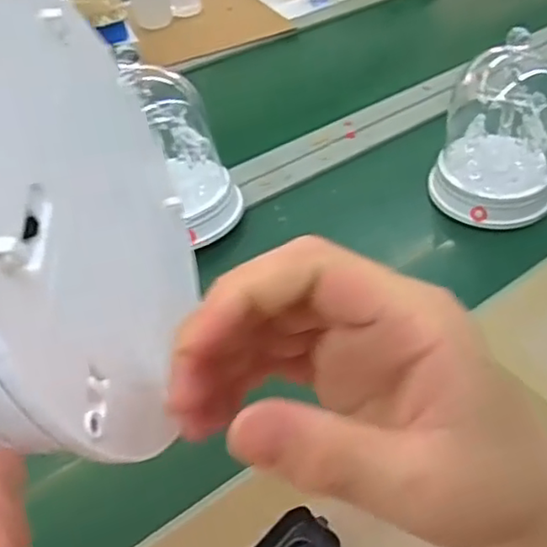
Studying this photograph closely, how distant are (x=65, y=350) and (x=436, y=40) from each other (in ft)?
5.180

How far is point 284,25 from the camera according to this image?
1199 millimetres

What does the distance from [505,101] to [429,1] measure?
2.775 ft

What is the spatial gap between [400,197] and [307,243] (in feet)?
2.067

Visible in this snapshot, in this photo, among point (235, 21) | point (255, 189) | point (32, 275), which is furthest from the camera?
point (235, 21)

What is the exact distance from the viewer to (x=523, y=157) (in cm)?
72.0

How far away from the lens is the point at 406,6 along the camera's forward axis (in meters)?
1.446

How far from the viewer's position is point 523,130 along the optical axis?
0.716m

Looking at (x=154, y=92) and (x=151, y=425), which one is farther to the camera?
(x=154, y=92)

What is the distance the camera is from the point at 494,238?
2.439 ft

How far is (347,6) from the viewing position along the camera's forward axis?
1.227 meters

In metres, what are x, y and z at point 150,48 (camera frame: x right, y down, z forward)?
(-0.228, -0.429, 1.201)

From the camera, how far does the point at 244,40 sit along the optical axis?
1217 mm

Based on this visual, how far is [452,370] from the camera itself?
0.180 m

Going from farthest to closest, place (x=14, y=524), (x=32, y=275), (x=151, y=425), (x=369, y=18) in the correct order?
(x=369, y=18) → (x=14, y=524) → (x=151, y=425) → (x=32, y=275)

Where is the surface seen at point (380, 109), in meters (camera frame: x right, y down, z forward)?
(0.163, -0.246, 0.904)

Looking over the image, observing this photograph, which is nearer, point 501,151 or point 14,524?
point 14,524

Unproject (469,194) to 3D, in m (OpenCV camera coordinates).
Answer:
(0.236, -0.095, 0.711)

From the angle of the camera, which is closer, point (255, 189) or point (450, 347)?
point (450, 347)

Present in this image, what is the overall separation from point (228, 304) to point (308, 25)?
112.8cm

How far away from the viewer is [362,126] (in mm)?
876

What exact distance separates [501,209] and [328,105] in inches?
37.54

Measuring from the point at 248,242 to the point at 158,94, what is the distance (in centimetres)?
19.7
